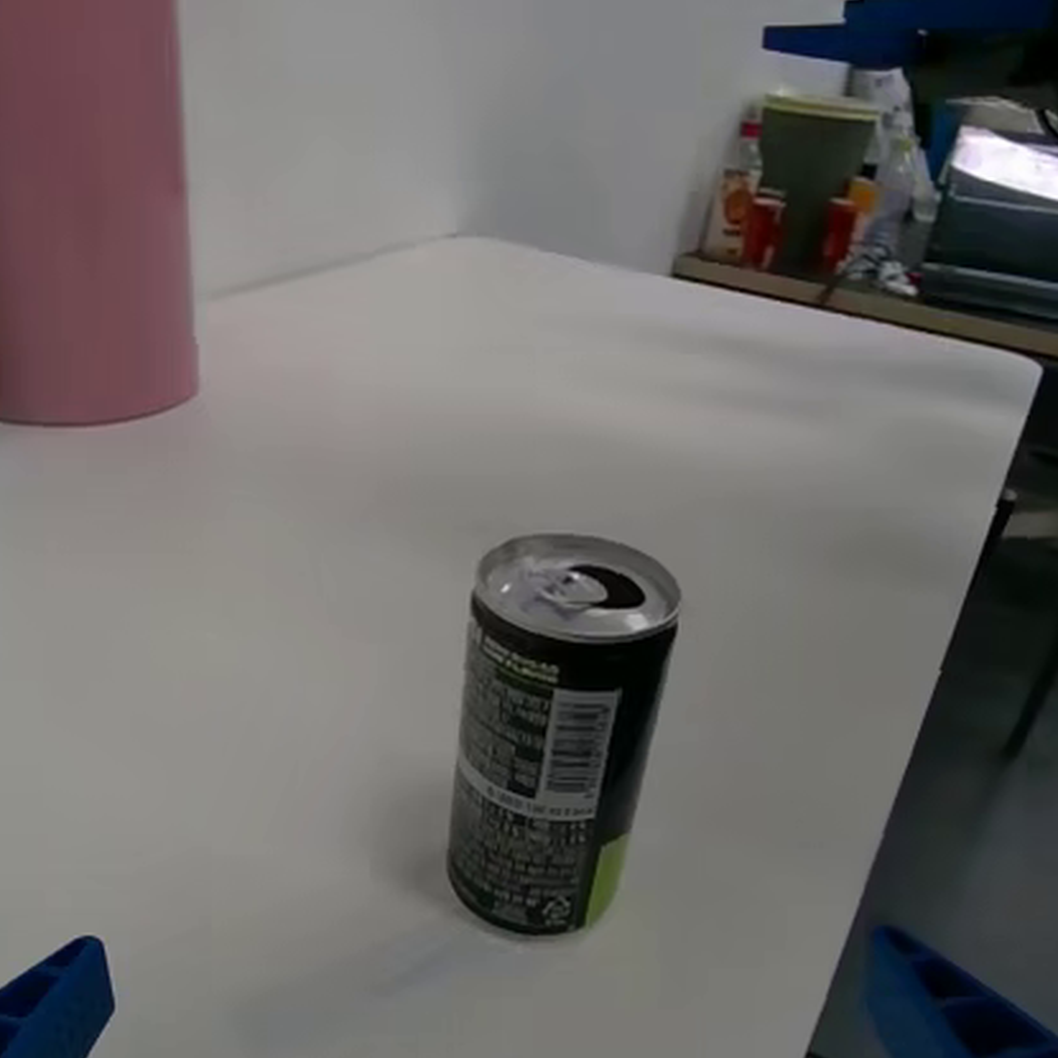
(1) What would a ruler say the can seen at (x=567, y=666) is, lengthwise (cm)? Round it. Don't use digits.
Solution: eleven centimetres
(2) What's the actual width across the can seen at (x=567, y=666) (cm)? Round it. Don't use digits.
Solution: five centimetres
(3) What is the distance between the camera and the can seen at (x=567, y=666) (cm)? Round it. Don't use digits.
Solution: twenty-four centimetres
